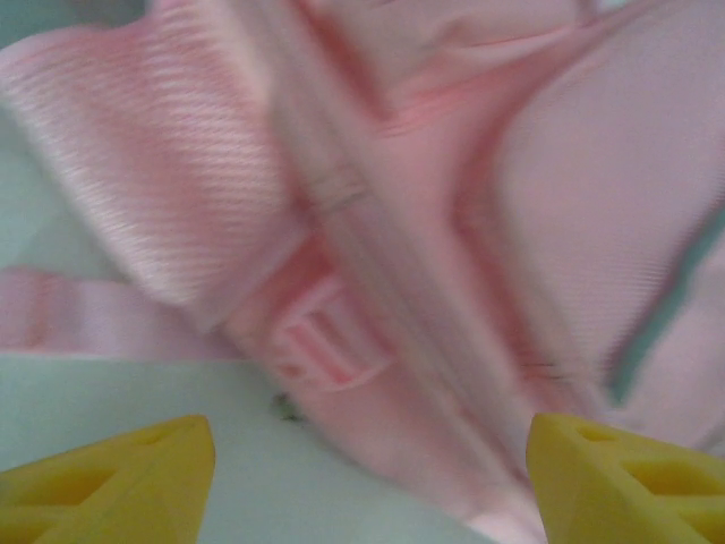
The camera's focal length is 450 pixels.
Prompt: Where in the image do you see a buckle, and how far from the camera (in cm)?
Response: (x=329, y=340), 13 centimetres

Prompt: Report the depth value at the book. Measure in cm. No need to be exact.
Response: I don't see a book.

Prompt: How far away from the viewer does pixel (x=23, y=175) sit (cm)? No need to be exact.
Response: I'd say 14 centimetres.

